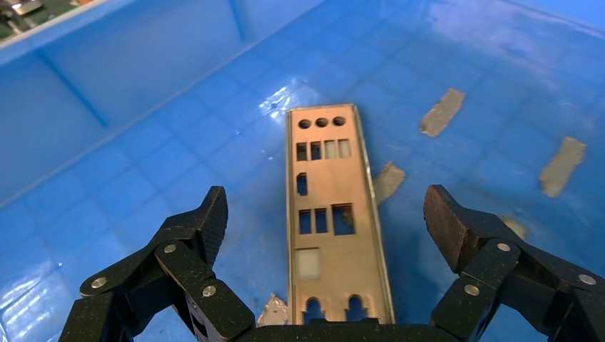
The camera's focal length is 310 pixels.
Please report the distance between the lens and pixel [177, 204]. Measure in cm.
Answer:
18.5 cm.
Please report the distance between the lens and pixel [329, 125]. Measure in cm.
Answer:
19.9 cm.
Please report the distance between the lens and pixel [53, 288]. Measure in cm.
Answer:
16.3 cm.
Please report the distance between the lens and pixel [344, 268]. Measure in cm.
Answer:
15.1 cm.
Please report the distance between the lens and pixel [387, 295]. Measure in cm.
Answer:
14.2 cm.
